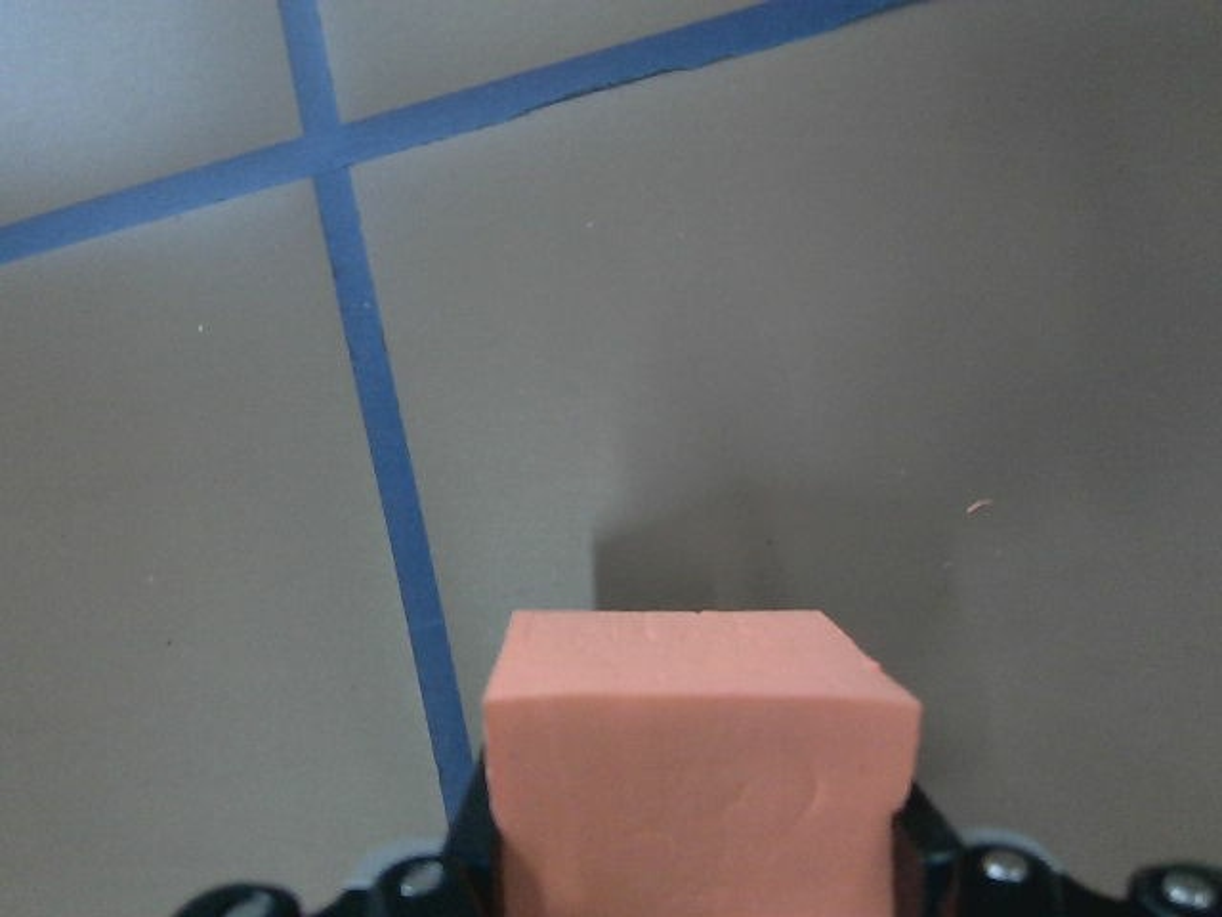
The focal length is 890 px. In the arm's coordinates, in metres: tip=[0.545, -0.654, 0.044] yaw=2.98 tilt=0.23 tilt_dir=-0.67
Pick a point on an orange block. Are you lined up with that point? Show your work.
Orange block: at (694, 763)
Going straight down, the gripper lands at: (680, 781)
Offset right in the picture ≈ 0.007 m
Offset up in the picture ≈ 0.015 m
Picture right, in the arm's axes = (cos(yaw), sin(yaw)) = (cos(2.98), sin(2.98)) = (-0.987, 0.161)
Picture up, in the arm's axes = (-sin(yaw), cos(yaw)) = (-0.161, -0.987)
Move = offset right · picture right + offset up · picture up = 0.007 · (-0.987, 0.161) + 0.015 · (-0.161, -0.987) = (-0.009, -0.014) m
Target = tip + move = (0.545, -0.654) + (-0.009, -0.014) = (0.536, -0.668) m
Distance to move = √((-0.009)² + (-0.014)²) = 0.017 m
Lined up (within 0.02 m)? 0.017 < 0.02, so yes
